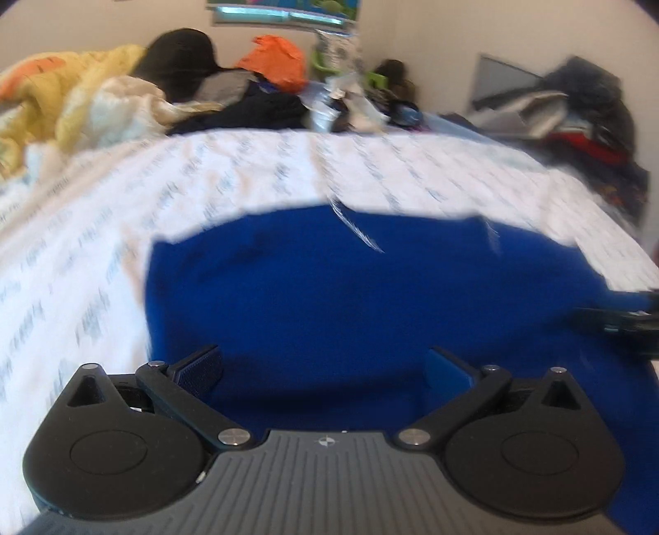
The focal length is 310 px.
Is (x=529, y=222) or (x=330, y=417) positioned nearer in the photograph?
(x=330, y=417)

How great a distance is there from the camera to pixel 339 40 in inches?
71.37

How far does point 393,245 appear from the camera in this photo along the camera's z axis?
27.4 centimetres

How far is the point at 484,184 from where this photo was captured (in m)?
0.45

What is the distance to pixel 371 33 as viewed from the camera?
2.04 meters

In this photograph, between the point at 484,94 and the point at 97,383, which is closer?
the point at 97,383

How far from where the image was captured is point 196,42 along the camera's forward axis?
0.59 m

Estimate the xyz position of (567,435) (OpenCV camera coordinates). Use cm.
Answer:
(5.7, 3.7, 4.9)

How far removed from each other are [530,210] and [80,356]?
0.57m

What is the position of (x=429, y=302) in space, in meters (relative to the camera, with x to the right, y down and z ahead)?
(0.076, 0.017, 0.219)

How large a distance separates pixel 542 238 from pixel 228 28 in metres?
2.16

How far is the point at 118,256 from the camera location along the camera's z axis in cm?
22.6

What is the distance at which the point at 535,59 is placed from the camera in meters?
1.33

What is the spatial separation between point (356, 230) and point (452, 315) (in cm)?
11.9

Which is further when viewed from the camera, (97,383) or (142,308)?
(142,308)

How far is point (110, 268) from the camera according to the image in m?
0.21

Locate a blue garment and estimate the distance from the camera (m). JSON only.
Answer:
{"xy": [350, 305], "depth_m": 0.210}

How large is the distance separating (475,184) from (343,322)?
38.0 centimetres
